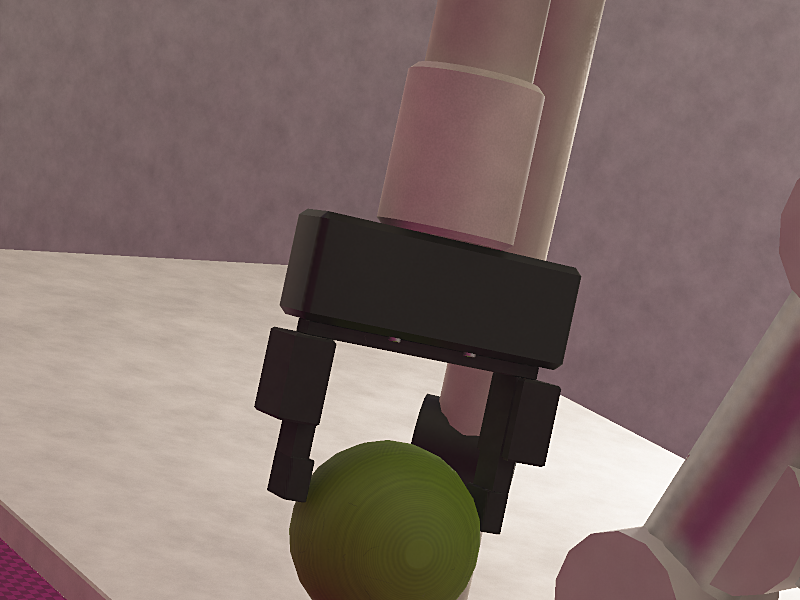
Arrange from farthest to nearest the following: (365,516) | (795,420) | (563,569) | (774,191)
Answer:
1. (774,191)
2. (563,569)
3. (795,420)
4. (365,516)

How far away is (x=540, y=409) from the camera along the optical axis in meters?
0.800

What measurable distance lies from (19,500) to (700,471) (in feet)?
2.058

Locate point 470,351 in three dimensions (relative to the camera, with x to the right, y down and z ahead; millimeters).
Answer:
(29, 21, 788)

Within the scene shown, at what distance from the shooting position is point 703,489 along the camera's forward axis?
113.0cm

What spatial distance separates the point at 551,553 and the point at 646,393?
266.7cm

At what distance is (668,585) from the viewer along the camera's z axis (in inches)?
44.47

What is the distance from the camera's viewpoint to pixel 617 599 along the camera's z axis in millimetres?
1156

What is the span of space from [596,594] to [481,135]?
0.479 metres

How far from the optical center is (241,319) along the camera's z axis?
226.2 centimetres

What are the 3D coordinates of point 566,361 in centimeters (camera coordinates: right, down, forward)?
(38.2, 14.1, 441.8)

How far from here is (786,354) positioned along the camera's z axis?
108.9cm

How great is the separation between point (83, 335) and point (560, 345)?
1.312 metres

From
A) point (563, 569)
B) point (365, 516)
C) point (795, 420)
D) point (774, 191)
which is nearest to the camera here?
point (365, 516)

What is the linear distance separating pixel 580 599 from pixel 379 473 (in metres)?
0.446

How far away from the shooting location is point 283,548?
155.3cm

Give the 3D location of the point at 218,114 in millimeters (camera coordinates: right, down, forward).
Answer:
(-464, -474, 4919)

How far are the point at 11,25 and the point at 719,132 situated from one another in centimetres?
212.1

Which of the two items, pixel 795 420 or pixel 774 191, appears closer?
pixel 795 420

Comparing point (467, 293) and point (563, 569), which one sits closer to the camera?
point (467, 293)

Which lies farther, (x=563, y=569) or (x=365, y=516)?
(x=563, y=569)

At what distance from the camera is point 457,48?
2.538ft

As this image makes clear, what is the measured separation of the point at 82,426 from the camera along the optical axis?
1749 millimetres
